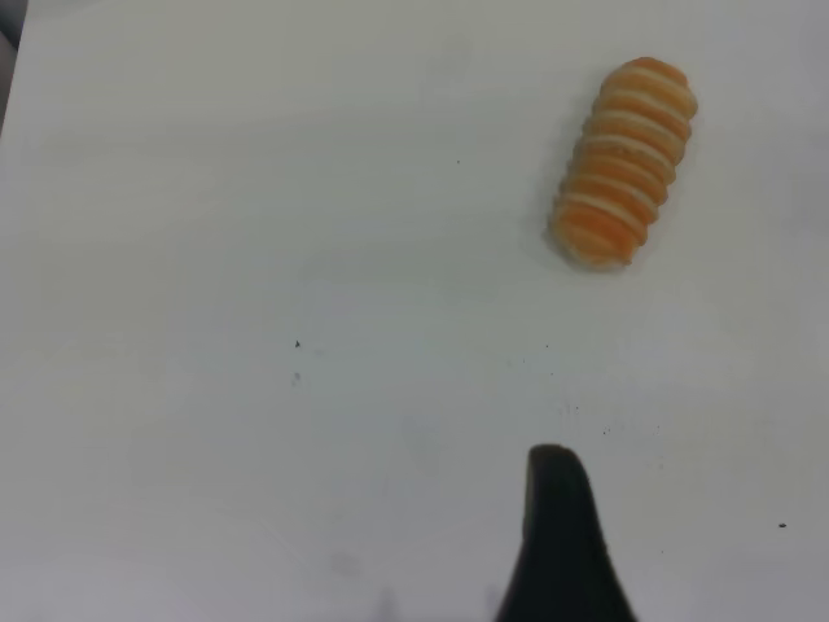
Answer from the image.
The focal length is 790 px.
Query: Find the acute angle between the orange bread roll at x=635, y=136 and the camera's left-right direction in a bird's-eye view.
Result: 66°.
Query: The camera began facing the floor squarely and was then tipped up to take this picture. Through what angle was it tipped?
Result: 21°.
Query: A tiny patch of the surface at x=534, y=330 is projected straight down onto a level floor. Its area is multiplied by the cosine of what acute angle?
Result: 0°.
